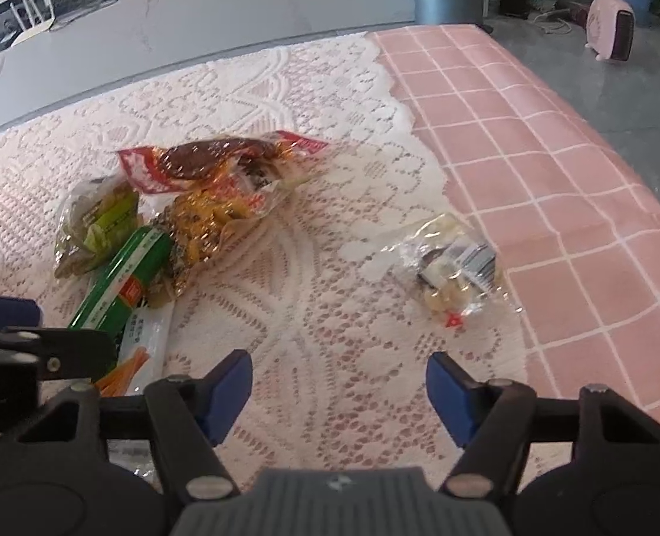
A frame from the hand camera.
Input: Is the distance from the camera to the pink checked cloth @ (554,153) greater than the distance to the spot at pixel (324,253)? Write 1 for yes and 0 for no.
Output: 1
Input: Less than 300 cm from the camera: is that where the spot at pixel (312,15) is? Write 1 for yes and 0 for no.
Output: 1
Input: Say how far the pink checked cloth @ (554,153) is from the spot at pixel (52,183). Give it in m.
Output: 0.399 m
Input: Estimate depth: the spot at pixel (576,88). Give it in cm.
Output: 108.4 cm
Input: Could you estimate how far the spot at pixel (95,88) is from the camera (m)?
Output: 1.439 m
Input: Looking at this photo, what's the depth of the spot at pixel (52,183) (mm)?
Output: 323 mm
